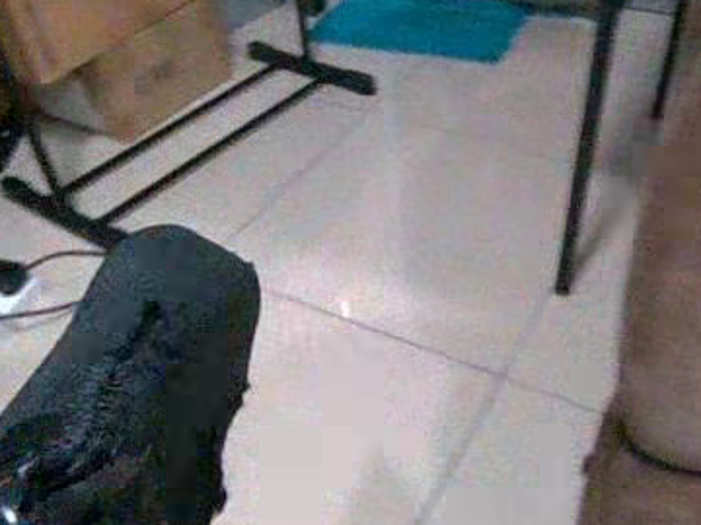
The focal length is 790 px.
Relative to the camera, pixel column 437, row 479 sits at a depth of 102.6 centimeters.
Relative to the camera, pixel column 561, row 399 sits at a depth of 108.1 centimeters.
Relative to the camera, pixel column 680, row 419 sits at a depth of 52.2 centimeters.
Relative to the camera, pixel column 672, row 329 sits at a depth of 49.3 centimeters.
